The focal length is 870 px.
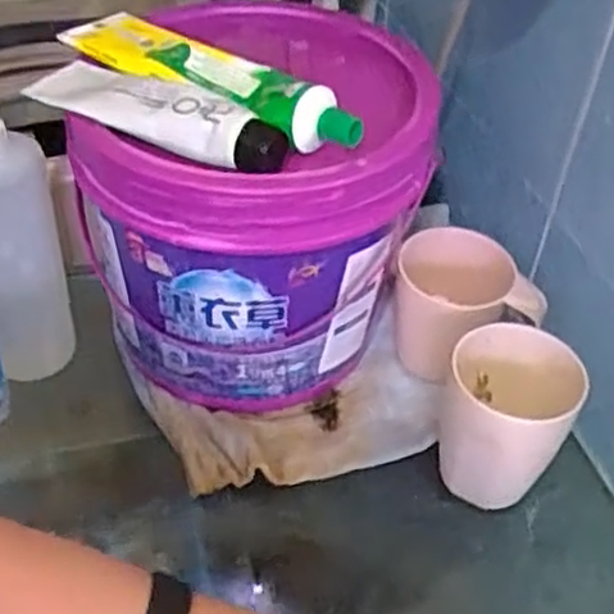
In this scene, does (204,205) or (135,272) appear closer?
(204,205)

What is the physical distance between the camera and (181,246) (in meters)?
0.490

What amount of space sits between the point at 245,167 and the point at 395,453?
22.9 centimetres

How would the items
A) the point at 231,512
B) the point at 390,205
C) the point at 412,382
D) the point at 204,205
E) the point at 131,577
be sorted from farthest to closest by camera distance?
the point at 412,382
the point at 231,512
the point at 390,205
the point at 204,205
the point at 131,577

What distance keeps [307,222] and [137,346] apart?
0.188 meters

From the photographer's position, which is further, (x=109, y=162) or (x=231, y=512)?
(x=231, y=512)

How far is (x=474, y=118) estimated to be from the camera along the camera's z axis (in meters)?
0.707

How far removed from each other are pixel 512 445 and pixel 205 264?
20.3 cm

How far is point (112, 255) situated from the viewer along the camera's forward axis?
0.553 metres

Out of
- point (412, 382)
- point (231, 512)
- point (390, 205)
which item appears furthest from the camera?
point (412, 382)

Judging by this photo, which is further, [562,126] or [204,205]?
[562,126]

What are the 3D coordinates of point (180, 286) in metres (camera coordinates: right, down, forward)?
(-0.077, -0.012, 0.520)

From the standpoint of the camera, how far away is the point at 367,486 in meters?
0.575

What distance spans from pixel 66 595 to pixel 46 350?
0.811ft

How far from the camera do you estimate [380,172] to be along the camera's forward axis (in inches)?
18.94

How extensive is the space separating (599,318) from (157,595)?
32.8cm

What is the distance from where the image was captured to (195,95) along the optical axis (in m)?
0.485

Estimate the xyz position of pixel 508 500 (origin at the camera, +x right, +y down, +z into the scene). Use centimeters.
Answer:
(13.0, 12.6, 56.5)

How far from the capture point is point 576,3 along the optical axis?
55.8 centimetres

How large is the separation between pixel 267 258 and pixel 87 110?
0.136 meters

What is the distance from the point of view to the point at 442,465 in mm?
578

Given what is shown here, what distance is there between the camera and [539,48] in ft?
1.992

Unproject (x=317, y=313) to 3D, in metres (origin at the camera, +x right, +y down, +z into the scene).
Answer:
(0.006, 0.004, 0.537)
